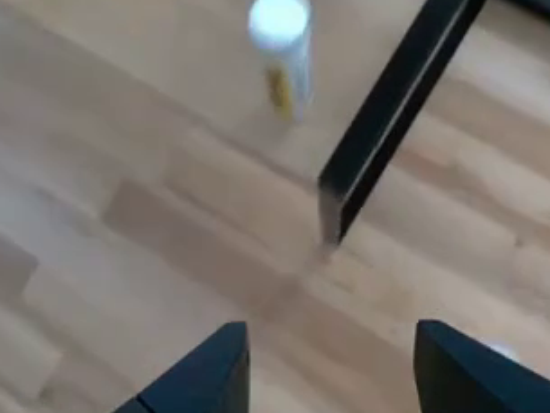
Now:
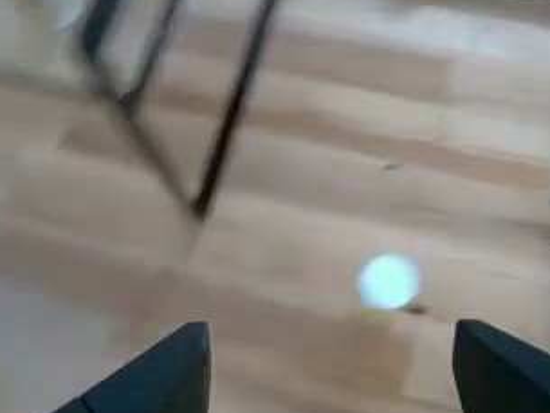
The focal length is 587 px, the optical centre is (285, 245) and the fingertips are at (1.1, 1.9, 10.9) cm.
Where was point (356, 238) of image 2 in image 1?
[466, 301]
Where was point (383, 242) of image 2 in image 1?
[490, 311]
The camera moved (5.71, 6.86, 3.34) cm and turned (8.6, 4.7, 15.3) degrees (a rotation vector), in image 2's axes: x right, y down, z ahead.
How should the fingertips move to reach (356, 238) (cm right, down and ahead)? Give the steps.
In image 1: (466, 301)
Lens distortion: small
Corrected for the turn = (466, 301) rotated by (-8.6, -4.7, -15.3) degrees = (438, 345)
Shift in y = 345 - 238 = 107 px
Pixels from centre = 345 - 245 = 100 px
Depth = (focal length * move down - pixels from centre * move ahead) / shift = (587 * 6.86 - 100 * 3.34) / 107 = (4026.82 - 334) / 107 = 3692.82 / 107 = 34.5 cm
Right of the camera = (x - centre x) * depth / focal length = (356 - 285) * 34.5 / 587 = 4.2 cm
Down from the camera = (y - centre y) * depth / focal length = (238 - 245) * 34.5 / 587 = -0.4 cm
Offset = (right, down, depth) - fingertips = (4.2, -0.4, 34.5) - (1.1, 1.9, 10.9) = (3.1, -2.3, 23.6) cm
If I closed now, would that point be between the fingertips? no
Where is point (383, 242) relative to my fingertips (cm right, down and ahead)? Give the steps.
In image 1: (490, 311)
Lens distortion: small
Corrected for the turn = (490, 311) rotated by (-8.6, -4.7, -15.3) degrees = (463, 348)
Shift in y = 348 - 242 = 106 px
Pixels from centre = 348 - 245 = 103 px
Depth = (focal length * move down - pixels from centre * move ahead) / shift = (587 * 6.86 - 103 * 3.34) / 106 = (4026.82 - 344.02) / 106 = 3682.8 / 106 = 34.7 cm
Right of the camera = (x - centre x) * depth / focal length = (383 - 285) * 34.7 / 587 = 5.8 cm
Down from the camera = (y - centre y) * depth / focal length = (242 - 245) * 34.7 / 587 = -0.2 cm
Offset = (right, down, depth) - fingertips = (5.8, -0.2, 34.7) - (1.1, 1.9, 10.9) = (4.7, -2.1, 23.8) cm
If I closed now, would that point be between the fingertips? no
